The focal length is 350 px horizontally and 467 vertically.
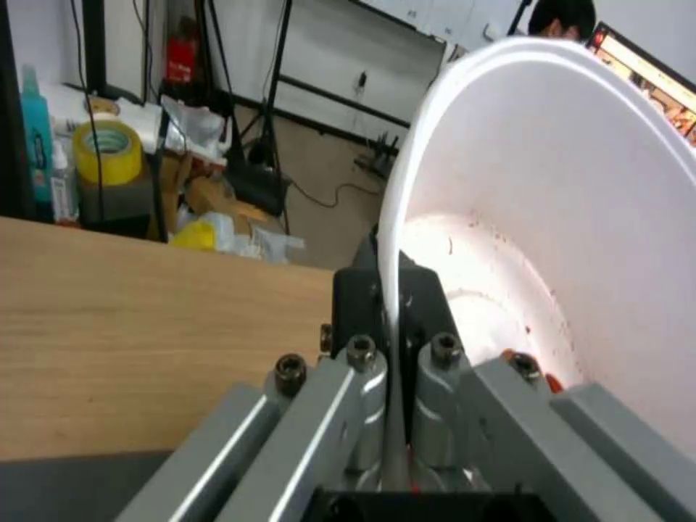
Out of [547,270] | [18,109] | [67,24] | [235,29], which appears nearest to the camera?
[547,270]

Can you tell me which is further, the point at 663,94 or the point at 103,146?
the point at 663,94

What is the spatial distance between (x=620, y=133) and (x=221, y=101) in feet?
8.65

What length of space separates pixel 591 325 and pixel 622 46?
3.768 ft

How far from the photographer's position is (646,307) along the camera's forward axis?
201 mm

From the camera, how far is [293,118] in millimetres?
2832

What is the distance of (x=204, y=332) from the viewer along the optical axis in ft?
1.61

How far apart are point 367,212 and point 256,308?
2.06 m

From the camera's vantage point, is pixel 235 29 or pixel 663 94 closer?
pixel 663 94

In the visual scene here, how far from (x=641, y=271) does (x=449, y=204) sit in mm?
113

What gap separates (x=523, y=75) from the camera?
0.561 ft

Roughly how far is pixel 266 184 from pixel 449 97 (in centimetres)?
194.0

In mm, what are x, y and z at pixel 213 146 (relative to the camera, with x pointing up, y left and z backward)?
(431, 659, -1750)

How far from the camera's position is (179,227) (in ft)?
5.31

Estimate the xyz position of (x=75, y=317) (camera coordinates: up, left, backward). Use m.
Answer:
(-0.052, 0.337, -0.436)

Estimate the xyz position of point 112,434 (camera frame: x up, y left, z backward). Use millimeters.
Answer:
(-139, 251, -377)

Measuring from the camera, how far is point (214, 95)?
2.45m

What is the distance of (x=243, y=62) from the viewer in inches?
101.45

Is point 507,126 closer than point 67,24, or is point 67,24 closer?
point 507,126

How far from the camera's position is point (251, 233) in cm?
182.1

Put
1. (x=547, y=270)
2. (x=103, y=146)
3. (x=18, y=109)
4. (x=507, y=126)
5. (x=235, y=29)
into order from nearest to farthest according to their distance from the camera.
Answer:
1. (x=507, y=126)
2. (x=547, y=270)
3. (x=18, y=109)
4. (x=103, y=146)
5. (x=235, y=29)

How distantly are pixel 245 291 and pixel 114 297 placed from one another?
0.18 meters

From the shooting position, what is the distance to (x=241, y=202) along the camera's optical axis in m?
1.94
